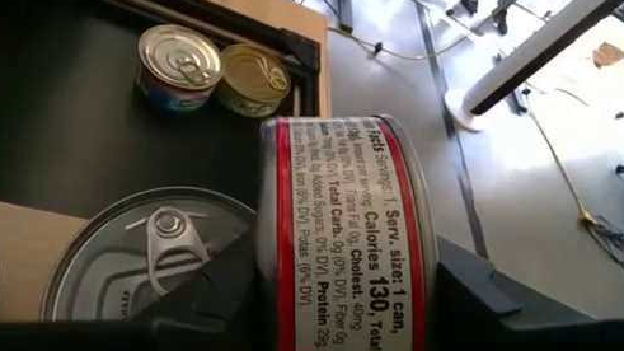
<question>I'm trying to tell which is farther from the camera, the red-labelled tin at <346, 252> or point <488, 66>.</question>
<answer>Point <488, 66></answer>
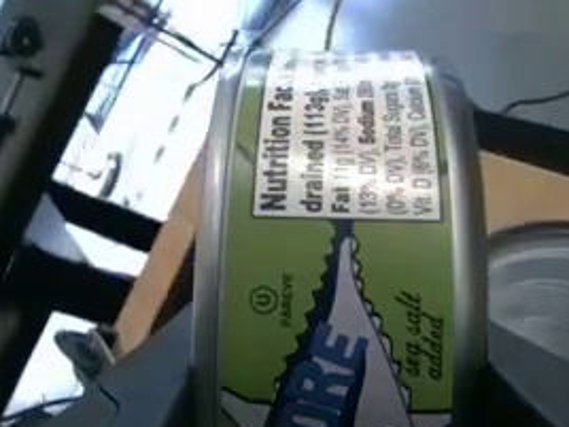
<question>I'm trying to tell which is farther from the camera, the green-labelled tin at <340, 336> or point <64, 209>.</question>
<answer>Point <64, 209></answer>
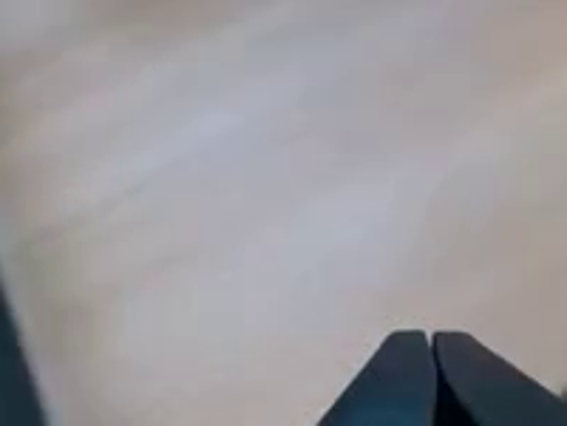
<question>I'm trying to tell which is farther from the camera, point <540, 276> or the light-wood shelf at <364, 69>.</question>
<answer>The light-wood shelf at <364, 69></answer>
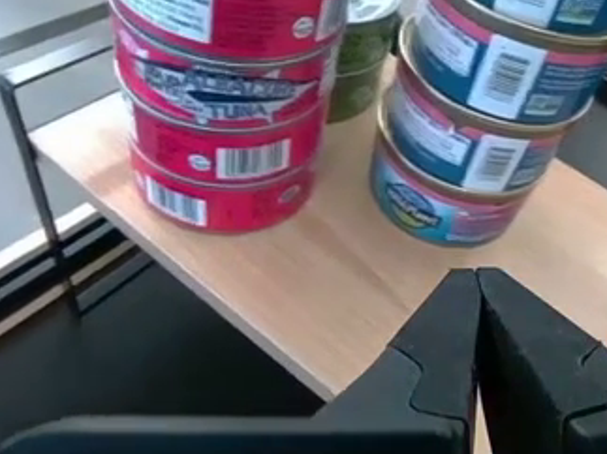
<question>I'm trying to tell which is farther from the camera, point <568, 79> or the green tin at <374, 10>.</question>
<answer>The green tin at <374, 10></answer>
